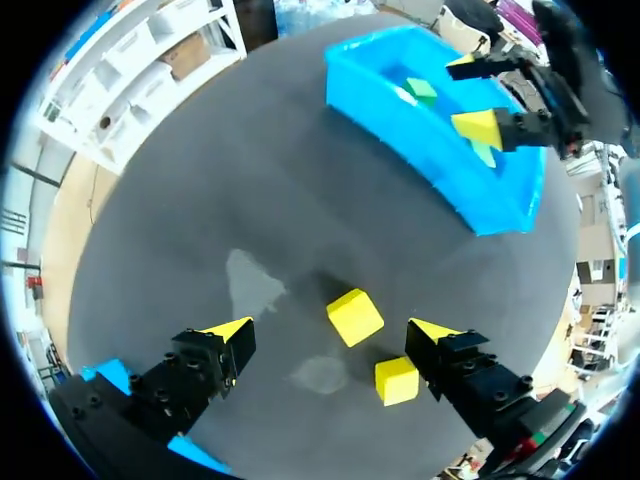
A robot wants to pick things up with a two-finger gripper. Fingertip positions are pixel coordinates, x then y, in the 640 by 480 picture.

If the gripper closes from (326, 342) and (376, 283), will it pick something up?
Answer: Yes

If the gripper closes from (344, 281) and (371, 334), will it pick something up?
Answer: Yes

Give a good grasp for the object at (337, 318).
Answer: [[323, 331], [378, 295]]

